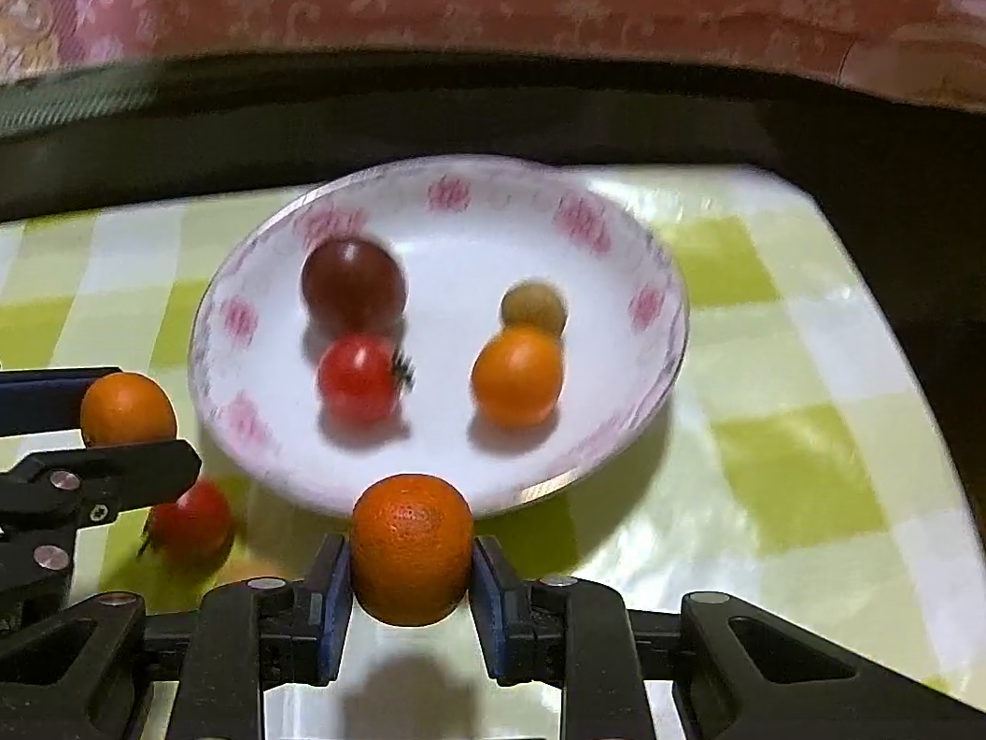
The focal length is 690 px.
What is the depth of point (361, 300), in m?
0.254
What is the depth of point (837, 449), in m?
0.218
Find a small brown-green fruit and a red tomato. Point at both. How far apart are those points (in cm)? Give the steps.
Small brown-green fruit: at (533, 306), depth ≈ 25.1 cm
Red tomato: at (357, 377), depth ≈ 23.2 cm
Offset across the image ≈ 6.8 cm
Depth offset = 25.1 - 23.2 = 1.9 cm
Distance = √(offset across the image² + depth offset²) = √(6.8² + 1.9²) = 7.1 cm
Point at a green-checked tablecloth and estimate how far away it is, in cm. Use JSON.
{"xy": [786, 474], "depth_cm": 21.7}
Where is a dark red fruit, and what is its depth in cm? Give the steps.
Position in the image: (354, 284)
Edge pixels: (300, 284), (405, 291)
Size in pixels = √((405 - 300)² + (291 - 284)²) = 105 px
Real size ≈ 4.0 cm
Distance = focal length · real size / size in pixels = 690 · 4.0 / 105 = 26.3 cm
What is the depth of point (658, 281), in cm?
24.4
